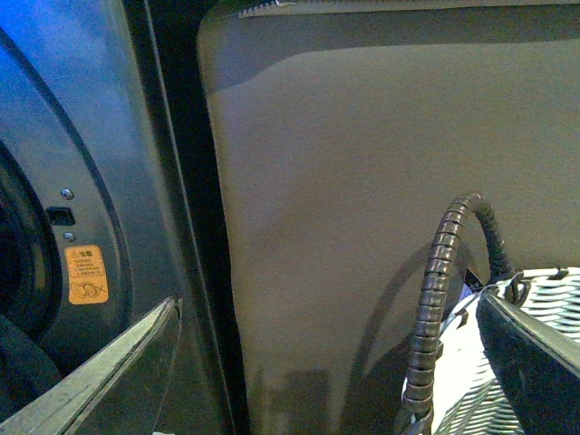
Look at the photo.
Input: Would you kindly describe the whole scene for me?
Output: On the left is a metallic grey front with a round opening and an orange label, which looks like a washing machine. A large plain grey panel fills the middle, and on the right is a basket with a tall dark wrapped handle and a white lining with dark stripes. Two gripper fingers reach in from the lower left and lower right.
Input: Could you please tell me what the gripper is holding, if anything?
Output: It doesn't appear to be holding anything.
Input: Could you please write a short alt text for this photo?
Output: A striped, cloth-lined basket with a dark wrapped handle stands by a plain grey panel, with what looks like the front of a washing machine on the left.
Input: Which way should I jog the tool to line it up with the woven basket at column 556, row 287, left or right?
Output: right
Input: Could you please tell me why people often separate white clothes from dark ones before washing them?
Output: Dye from dark clothes can run and discolour the white ones.
